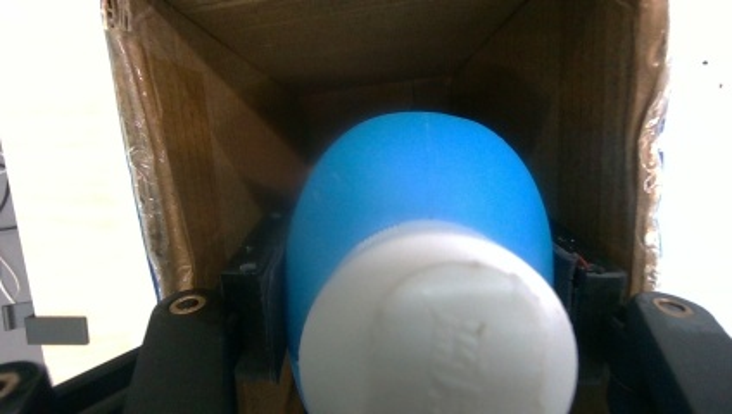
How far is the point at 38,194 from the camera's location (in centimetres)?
26.2

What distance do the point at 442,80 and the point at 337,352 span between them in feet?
0.65

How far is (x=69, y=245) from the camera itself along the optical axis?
266 mm

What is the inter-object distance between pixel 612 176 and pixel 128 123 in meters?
0.10

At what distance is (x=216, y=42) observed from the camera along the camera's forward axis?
0.10 metres

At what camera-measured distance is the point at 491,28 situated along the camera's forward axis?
120mm

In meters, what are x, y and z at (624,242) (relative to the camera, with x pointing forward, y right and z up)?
(0.065, 0.045, -0.006)

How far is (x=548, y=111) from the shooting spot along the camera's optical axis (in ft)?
0.34

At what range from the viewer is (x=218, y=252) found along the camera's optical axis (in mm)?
79

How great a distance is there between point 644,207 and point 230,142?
4.02 inches

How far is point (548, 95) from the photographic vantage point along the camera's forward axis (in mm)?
104

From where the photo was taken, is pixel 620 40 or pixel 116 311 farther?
pixel 116 311

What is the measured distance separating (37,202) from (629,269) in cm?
34.3

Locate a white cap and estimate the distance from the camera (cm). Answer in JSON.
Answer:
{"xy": [435, 325], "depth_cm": 5.5}

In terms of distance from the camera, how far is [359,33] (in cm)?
10.4

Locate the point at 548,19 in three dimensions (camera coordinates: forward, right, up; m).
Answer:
(0.101, 0.049, 0.051)

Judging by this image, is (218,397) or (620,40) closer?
(218,397)

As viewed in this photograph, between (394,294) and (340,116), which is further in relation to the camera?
(340,116)
